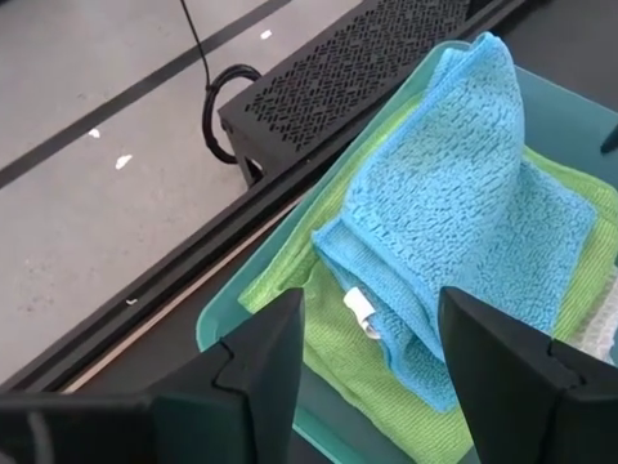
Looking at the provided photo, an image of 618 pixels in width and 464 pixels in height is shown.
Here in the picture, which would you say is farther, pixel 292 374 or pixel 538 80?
pixel 538 80

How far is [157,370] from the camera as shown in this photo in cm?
26.6

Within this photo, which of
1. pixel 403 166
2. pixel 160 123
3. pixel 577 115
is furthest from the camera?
pixel 160 123

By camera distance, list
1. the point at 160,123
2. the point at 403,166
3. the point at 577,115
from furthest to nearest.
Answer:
the point at 160,123 > the point at 577,115 > the point at 403,166

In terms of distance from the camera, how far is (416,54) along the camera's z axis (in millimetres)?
731

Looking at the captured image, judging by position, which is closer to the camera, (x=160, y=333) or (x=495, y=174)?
(x=495, y=174)

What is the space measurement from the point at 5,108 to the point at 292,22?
3.506 feet

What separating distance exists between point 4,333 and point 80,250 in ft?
0.92

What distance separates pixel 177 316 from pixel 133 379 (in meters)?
0.04

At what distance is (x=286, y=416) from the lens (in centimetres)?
8.5

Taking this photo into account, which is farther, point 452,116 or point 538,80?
point 538,80

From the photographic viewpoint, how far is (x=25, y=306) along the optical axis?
1185mm

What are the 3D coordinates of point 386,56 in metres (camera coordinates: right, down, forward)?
(0.140, -0.313, 0.735)

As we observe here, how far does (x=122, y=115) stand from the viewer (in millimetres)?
1463

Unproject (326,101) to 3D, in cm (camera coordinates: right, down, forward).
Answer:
(3.1, -22.0, 70.4)

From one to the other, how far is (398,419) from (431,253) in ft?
0.30

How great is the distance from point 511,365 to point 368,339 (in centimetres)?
15.4

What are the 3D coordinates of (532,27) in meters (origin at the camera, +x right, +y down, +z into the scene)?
(0.204, -0.186, 0.366)

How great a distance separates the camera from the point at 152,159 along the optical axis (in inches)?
53.95

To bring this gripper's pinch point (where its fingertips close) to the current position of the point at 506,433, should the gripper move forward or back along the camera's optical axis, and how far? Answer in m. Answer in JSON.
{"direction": "back", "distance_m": 0.038}

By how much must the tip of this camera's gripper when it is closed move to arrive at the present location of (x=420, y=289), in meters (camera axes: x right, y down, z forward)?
(0.035, 0.007, 0.084)

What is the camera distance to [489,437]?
0.253ft

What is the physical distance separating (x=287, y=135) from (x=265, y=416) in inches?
25.17

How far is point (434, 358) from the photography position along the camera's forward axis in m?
0.21

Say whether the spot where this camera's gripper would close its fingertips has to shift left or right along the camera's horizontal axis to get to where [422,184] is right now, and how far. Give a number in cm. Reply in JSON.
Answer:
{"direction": "right", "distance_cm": 3.9}

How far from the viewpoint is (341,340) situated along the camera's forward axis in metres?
0.22

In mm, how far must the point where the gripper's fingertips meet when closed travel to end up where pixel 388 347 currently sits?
100
